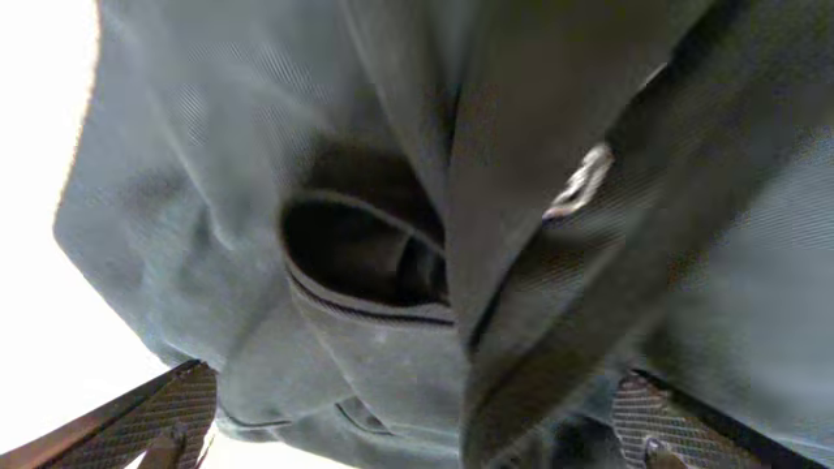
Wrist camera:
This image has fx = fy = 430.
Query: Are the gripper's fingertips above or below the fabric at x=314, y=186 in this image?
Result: Below
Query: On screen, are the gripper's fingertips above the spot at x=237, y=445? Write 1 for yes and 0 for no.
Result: 1
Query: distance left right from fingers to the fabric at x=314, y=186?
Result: Left by 3.0 centimeters
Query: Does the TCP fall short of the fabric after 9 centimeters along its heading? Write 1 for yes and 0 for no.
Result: 0
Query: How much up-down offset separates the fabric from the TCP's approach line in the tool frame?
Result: Up by 3.0 centimeters
